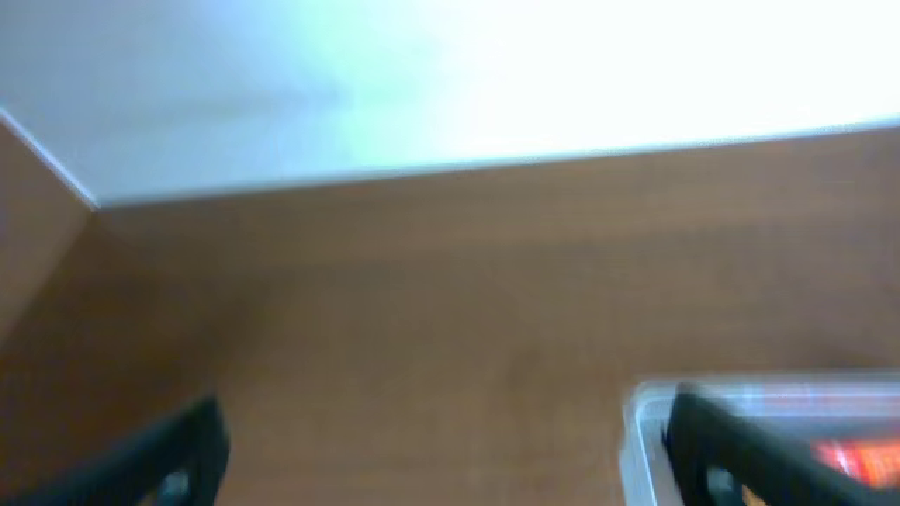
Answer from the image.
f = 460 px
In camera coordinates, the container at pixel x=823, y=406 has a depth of 33.7 centimetres.
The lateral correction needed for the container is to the right.
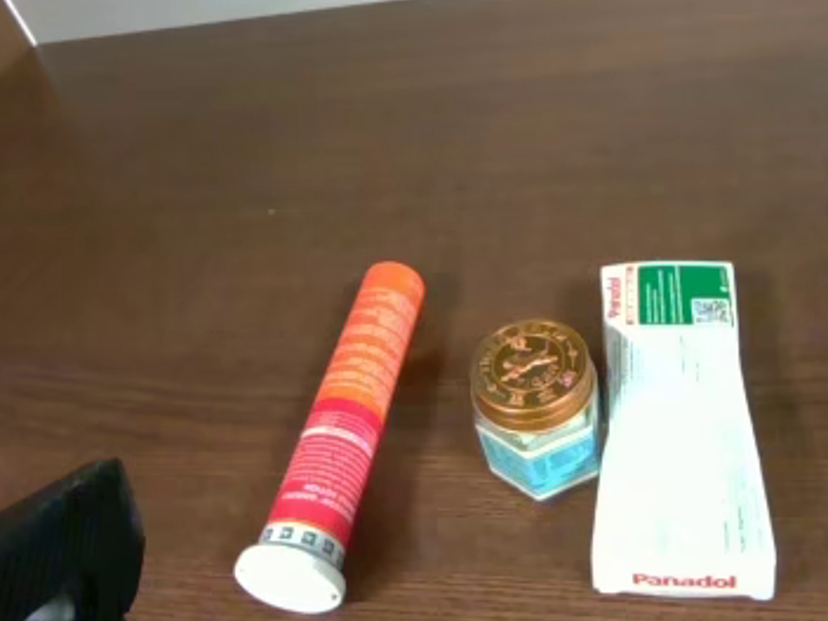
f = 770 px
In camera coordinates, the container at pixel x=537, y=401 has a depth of 23.6 centimetres.
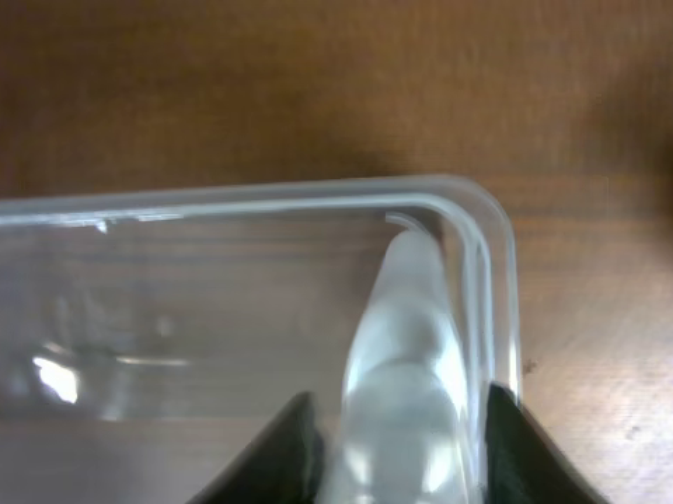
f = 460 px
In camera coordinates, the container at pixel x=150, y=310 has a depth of 24.0 centimetres.
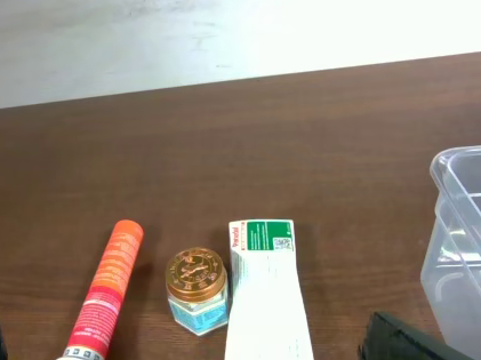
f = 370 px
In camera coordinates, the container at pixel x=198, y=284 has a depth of 23.7 centimetres.
